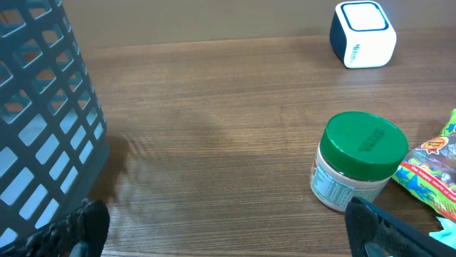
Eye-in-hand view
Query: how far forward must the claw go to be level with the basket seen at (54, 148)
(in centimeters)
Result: About 11.0cm along the axis.
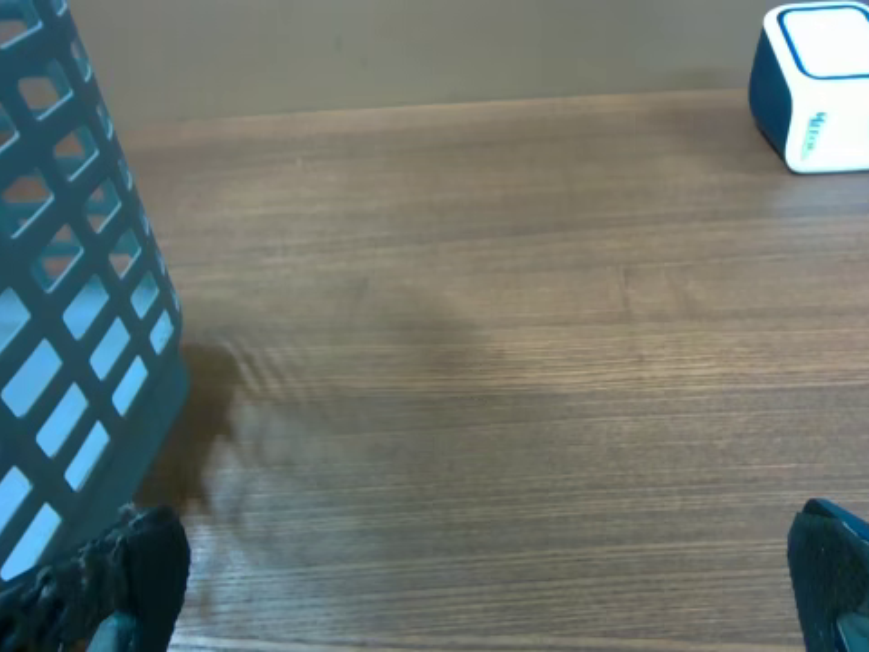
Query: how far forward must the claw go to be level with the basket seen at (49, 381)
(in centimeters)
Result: About 10.5cm along the axis.
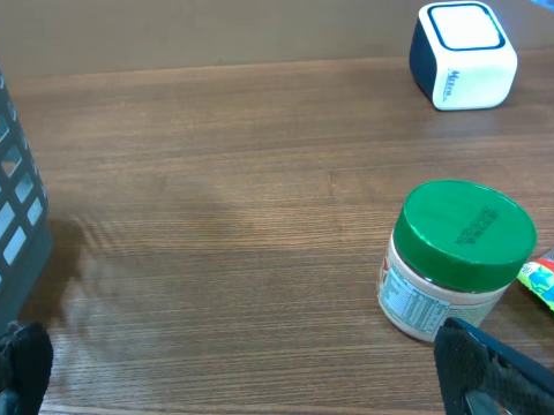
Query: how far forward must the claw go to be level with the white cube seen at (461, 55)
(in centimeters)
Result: About 37.6cm along the axis.
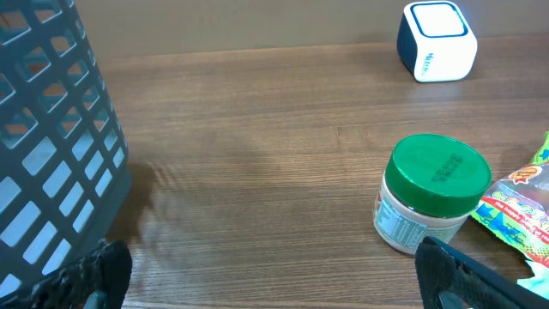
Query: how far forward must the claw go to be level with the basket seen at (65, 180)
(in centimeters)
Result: About 10.5cm along the axis.
